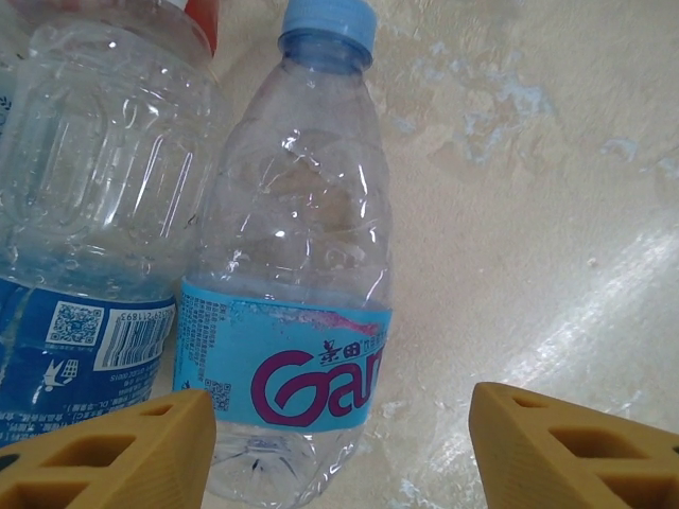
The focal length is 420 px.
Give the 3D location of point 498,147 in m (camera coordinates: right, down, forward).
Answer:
(0.067, -0.043, 0.169)

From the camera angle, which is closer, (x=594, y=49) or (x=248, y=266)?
(x=248, y=266)

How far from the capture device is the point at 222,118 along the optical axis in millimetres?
134

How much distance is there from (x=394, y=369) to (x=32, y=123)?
5.91 inches

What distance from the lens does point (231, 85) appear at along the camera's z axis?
16.8 cm

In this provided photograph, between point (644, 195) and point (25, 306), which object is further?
point (644, 195)

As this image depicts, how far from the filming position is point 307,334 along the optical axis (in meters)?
0.122

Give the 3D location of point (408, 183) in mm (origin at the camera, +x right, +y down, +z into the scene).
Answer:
(30, -28, 170)

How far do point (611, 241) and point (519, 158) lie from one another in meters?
0.052

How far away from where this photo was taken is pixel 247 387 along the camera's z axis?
4.72 inches

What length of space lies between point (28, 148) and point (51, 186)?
14mm

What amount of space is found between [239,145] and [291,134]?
0.017 m

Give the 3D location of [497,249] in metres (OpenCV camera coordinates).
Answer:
(0.067, -0.001, 0.171)

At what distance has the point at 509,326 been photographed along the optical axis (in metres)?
0.172

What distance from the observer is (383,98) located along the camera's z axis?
169 millimetres

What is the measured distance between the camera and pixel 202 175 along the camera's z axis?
12.7 centimetres

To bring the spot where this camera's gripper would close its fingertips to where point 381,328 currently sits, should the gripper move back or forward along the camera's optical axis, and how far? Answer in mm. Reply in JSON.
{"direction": "forward", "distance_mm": 41}

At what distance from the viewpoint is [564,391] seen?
173 millimetres

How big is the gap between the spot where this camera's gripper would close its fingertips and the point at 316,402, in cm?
3.1

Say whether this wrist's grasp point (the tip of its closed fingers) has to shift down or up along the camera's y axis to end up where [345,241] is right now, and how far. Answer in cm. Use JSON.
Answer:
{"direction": "up", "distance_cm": 3.8}

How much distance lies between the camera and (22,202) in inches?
4.43

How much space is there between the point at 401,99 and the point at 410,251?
63 mm

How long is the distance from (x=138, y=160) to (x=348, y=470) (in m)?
0.145

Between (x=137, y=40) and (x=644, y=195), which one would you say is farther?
(x=644, y=195)

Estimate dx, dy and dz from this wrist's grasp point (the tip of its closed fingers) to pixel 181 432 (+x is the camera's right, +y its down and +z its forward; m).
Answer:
(-0.030, 0.000, -0.017)
